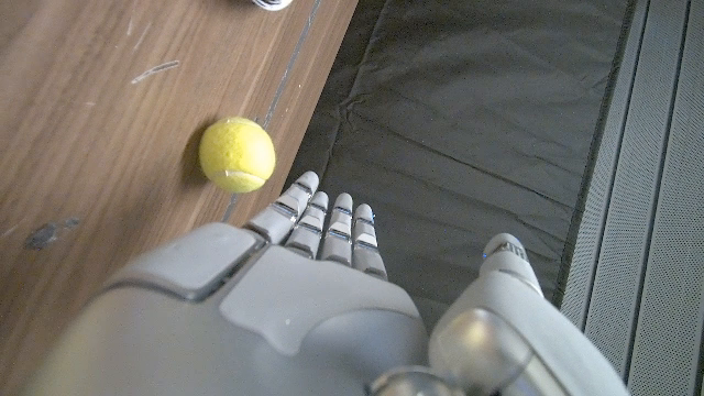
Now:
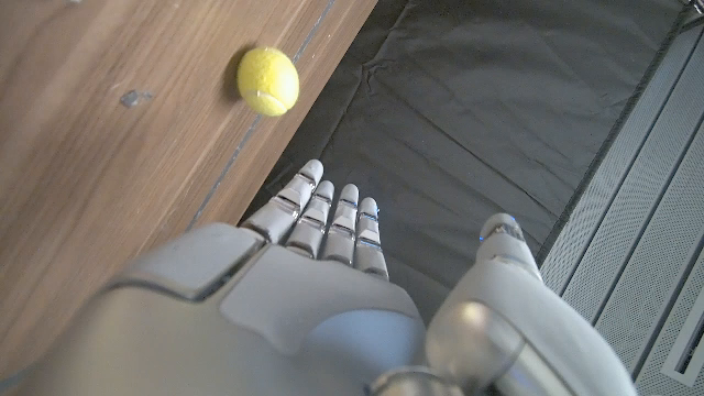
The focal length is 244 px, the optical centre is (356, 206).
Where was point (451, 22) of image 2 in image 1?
[417, 45]
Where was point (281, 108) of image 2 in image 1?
[257, 182]
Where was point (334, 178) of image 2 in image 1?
hidden
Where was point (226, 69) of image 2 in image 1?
[184, 154]
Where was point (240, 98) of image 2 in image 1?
[208, 181]
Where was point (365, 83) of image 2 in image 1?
[345, 121]
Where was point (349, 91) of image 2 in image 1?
[330, 133]
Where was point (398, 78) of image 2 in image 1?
[377, 109]
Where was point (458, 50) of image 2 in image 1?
[430, 68]
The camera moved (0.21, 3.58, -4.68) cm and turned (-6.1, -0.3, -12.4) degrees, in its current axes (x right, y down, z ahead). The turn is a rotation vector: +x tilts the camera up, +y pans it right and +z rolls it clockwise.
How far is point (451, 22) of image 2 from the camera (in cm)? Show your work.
Same point in image 1: (417, 45)
Lens distortion: small, but non-square pixels can throw off triangulation
Estimated depth ≈ 66.6 cm
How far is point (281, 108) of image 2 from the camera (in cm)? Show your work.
Same point in image 1: (257, 182)
Lens distortion: small, but non-square pixels can throw off triangulation
Estimated depth ≈ 27.1 cm
